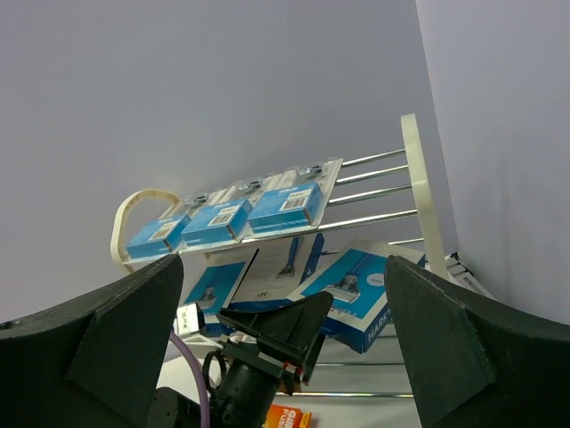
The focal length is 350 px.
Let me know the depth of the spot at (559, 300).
Roughly 52.1 centimetres
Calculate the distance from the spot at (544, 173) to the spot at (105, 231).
Roughly 74.1 centimetres
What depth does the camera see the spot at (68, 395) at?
Roughly 7.3 centimetres
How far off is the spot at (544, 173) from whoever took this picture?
Roughly 45.3 centimetres
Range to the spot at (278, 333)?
Roughly 35.3 centimetres
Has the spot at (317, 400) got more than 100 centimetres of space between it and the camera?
No
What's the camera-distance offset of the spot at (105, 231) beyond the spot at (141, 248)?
Roughly 19.2 centimetres
